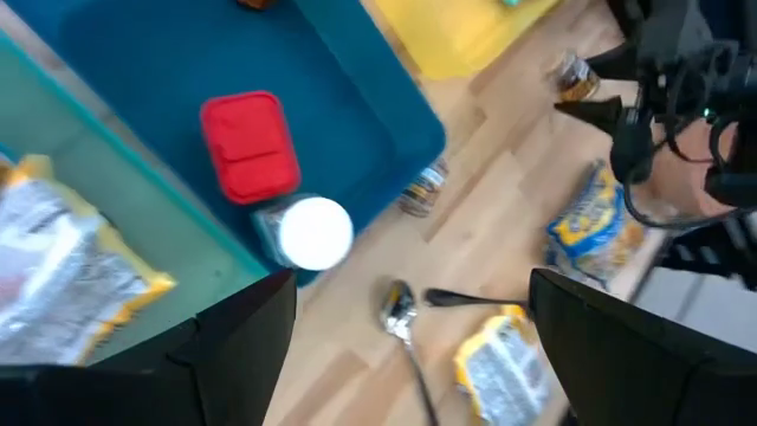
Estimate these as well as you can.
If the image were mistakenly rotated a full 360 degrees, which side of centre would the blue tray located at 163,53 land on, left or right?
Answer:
left
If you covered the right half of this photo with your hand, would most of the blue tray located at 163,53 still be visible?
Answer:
yes
